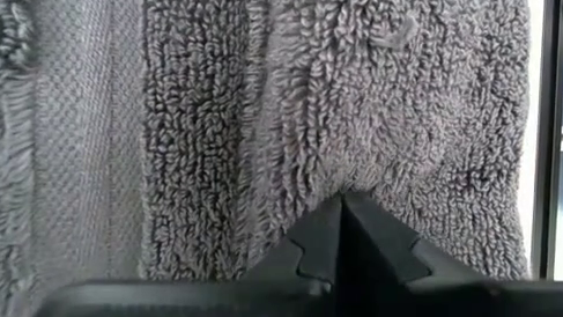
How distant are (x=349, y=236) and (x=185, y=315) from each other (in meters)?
0.06

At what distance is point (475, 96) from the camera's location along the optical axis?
0.420ft

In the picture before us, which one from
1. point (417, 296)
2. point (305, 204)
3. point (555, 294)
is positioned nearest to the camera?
point (555, 294)

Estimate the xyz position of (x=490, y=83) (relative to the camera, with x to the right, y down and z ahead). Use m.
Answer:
(0.075, -0.027, 0.128)

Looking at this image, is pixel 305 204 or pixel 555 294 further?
pixel 305 204

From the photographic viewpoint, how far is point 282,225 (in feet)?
0.39

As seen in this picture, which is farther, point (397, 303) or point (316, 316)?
point (397, 303)

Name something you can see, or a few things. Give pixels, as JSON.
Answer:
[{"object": "cloth", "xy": [342, 147]}]

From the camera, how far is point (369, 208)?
3.49 inches

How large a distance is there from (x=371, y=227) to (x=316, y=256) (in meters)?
0.02

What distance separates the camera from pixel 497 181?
132 mm

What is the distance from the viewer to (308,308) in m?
0.04

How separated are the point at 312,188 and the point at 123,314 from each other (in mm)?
84

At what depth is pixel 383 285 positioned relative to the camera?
0.07 m

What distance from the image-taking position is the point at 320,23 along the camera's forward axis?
4.12 inches

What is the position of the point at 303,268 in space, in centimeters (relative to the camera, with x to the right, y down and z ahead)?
(0.4, 1.8, 6.2)

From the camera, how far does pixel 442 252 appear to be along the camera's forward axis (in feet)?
0.22
